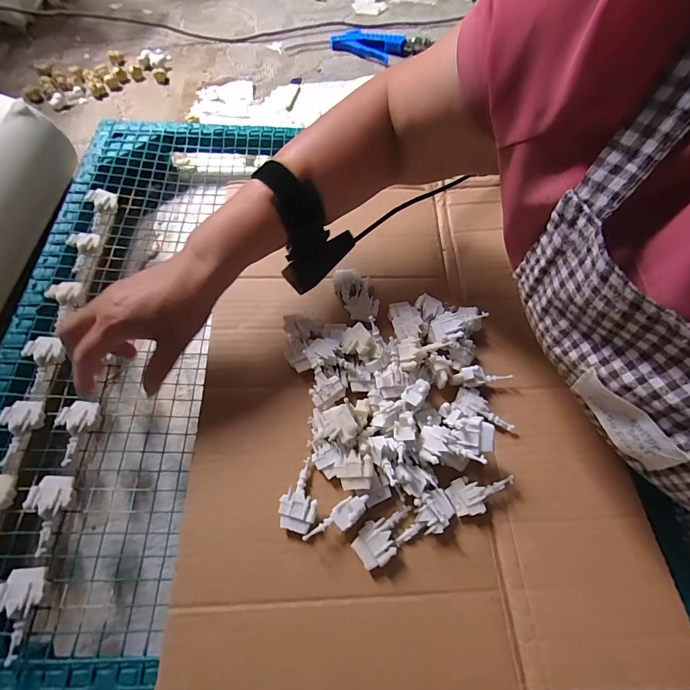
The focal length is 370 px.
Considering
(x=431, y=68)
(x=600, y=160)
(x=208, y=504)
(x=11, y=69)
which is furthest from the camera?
(x=11, y=69)

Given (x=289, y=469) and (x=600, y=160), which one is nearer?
(x=600, y=160)

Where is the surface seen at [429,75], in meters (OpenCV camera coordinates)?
(0.059, -0.188, 0.256)

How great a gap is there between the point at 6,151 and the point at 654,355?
62.7 centimetres

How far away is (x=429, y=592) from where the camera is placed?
0.902ft

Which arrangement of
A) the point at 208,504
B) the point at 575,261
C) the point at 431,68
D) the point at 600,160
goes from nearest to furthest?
the point at 600,160 < the point at 575,261 < the point at 431,68 < the point at 208,504

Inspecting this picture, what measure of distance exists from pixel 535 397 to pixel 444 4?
0.920 metres

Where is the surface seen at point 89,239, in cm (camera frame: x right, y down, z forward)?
(-27.4, -11.3, 39.3)

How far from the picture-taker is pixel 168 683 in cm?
23.9

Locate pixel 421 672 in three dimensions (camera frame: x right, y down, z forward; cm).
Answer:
(5.2, 22.5, 25.2)

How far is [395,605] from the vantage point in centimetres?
26.9

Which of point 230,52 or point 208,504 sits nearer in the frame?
point 208,504

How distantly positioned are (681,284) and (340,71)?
72.0 cm

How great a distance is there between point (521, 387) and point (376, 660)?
252 mm

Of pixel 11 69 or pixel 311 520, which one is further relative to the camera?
pixel 11 69

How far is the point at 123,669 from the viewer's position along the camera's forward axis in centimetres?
25.1

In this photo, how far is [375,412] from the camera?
1.059ft

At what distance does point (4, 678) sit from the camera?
0.244 m

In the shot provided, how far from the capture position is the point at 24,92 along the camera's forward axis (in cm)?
60.1

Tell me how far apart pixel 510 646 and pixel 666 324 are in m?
0.245

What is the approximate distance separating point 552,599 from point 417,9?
1058mm

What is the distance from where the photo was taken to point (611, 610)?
0.881 ft

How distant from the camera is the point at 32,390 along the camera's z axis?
0.327m
